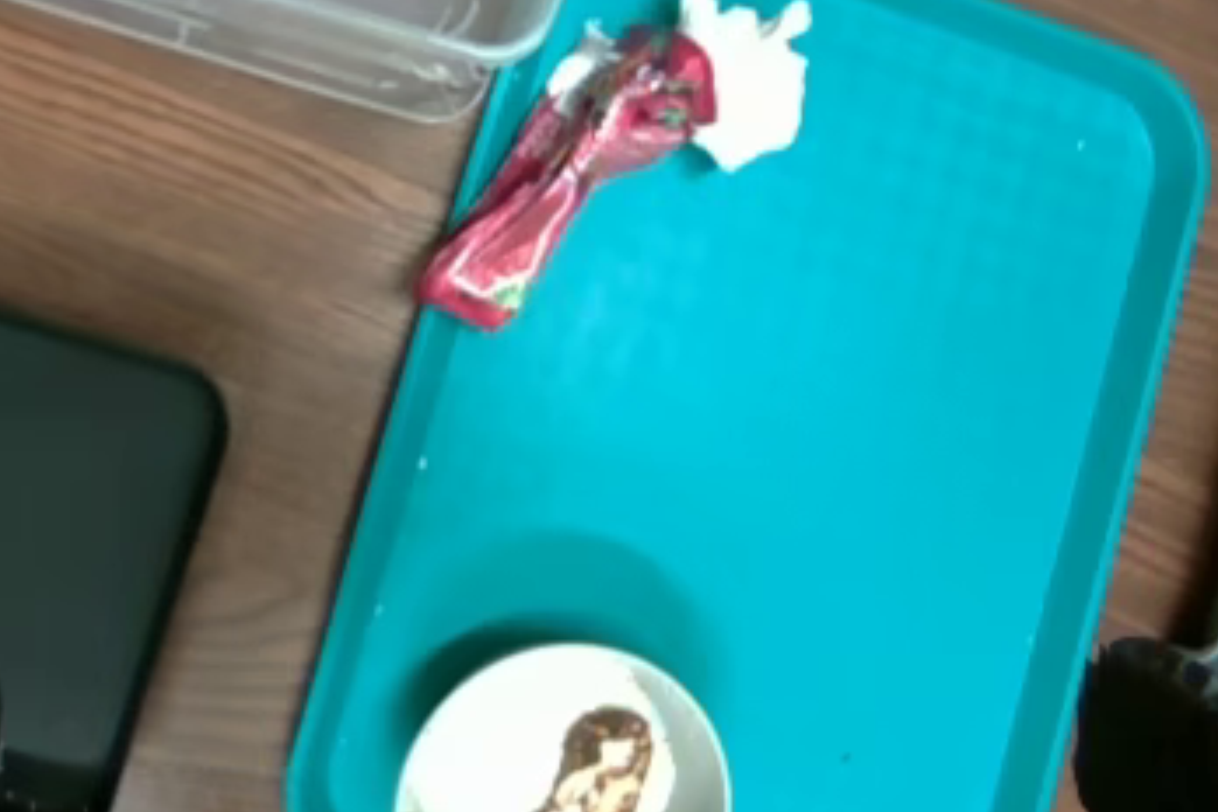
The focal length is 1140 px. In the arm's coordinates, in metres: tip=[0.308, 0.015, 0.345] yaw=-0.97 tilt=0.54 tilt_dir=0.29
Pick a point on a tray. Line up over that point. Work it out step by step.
Tray: pixel (768, 467)
Spot straight below the gripper: (375, 414)
Offset right in the image: about 0.159 m
Offset up in the image: about -0.022 m
Image right, in the arm's axes = (cos(yaw), sin(yaw)) = (cos(-0.97), sin(-0.97)) = (0.565, -0.825)
Image up, in the arm's axes = (-sin(yaw), cos(yaw)) = (0.825, 0.565)
Move = offset right * image right + offset up * image up = 0.159 * (0.565, -0.825) + (-0.022) * (0.825, 0.565) = (0.072, -0.144) m
Goal = tip + move = (0.308, 0.015) + (0.072, -0.144) = (0.380, -0.129) m
Distance to move = sqrt(0.072^2 + (-0.144)^2) = 0.161 m
Lined up before the move (within 0.02 m)? 0.161 >= 0.02, so no
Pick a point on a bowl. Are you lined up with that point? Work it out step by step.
Bowl: pixel (481, 768)
Spot straight below the gripper: (375, 414)
Offset right in the image: about 0.041 m
Offset up in the image: about -0.131 m
Image right, in the arm's axes = (cos(yaw), sin(yaw)) = (cos(-0.97), sin(-0.97)) = (0.565, -0.825)
Image up, in the arm's axes = (-sin(yaw), cos(yaw)) = (0.825, 0.565)
Move = offset right * image right + offset up * image up = 0.041 * (0.565, -0.825) + (-0.131) * (0.825, 0.565) = (-0.085, -0.108) m
Goal = tip + move = (0.308, 0.015) + (-0.085, -0.108) = (0.223, -0.093) m
Distance to move = sqrt((-0.085)^2 + (-0.108)^2) = 0.137 m
Lined up (within 0.02 m)? 0.137 >= 0.02, so no
